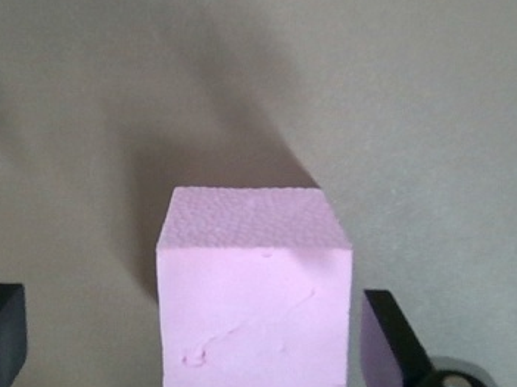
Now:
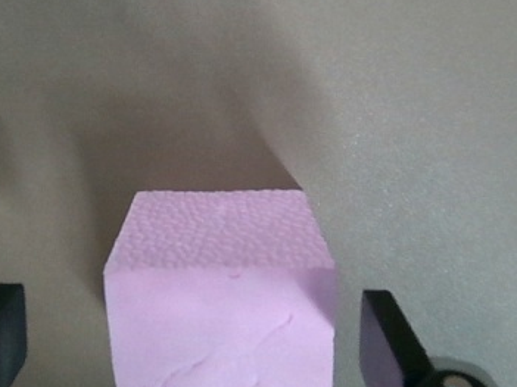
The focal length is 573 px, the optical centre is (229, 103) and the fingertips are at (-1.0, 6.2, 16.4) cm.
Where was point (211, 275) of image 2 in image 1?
[246, 254]
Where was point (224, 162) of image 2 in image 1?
[252, 162]
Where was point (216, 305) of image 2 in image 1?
[250, 280]
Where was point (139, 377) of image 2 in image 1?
[182, 341]
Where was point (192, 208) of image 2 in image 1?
[225, 201]
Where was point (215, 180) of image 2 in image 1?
[243, 178]
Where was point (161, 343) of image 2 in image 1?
[202, 312]
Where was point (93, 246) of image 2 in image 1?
[136, 234]
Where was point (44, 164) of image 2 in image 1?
[93, 160]
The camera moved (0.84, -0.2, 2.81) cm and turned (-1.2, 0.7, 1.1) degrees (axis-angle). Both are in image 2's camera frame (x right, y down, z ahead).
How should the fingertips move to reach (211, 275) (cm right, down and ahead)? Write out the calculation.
In image 1: (246, 254)
Lens distortion: small
With the camera's turn undone = (246, 254) rotated by (1.2, -0.7, -1.1) degrees = (242, 241)
Parallax in y = 241 - 275 = -34 px
Pixels from centre = 241 - 103 = 138 px
Depth = (focal length * move down - pixels from centre * move ahead) / parallax = (573 * (-0.2) - 138 * 2.81) / (-34) = (-114.6 - 387.78) / (-34) = -502.38 / (-34) = 14.8 cm
Right of the camera = (x - centre x) * depth / focal length = (211 - 229) * 14.8 / 573 = -0.5 cm
Down from the camera = (y - centre y) * depth / focal length = (275 - 103) * 14.8 / 573 = 4.4 cm
Offset = (right, down, depth) - fingertips = (-0.5, 4.4, 14.8) - (-1.0, 6.2, 16.4) = (0.5, -1.8, -1.6) cm
Between the fingers? no
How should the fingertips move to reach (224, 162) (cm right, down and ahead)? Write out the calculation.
In image 1: (252, 162)
Lens distortion: small
With the camera's turn undone = (252, 162) rotated by (1.2, -0.7, -1.1) degrees = (246, 149)
Parallax in x = 246 - 224 = 22 px
Pixels from centre = 246 - 229 = 17 px
Depth = (focal length * move right - pixels from centre * move ahead) / parallax = (573 * 0.84 - 17 * 2.81) / 22 = (481.32 - 47.77) / 22 = 433.55 / 22 = 19.7 cm
Right of the camera = (x - centre x) * depth / focal length = (224 - 229) * 19.7 / 573 = -0.2 cm
Down from the camera = (y - centre y) * depth / focal length = (162 - 103) * 19.7 / 573 = 2.0 cm
Offset = (right, down, depth) - fingertips = (-0.2, 2.0, 19.7) - (-1.0, 6.2, 16.4) = (0.8, -4.2, 3.3) cm
Between the fingers? no
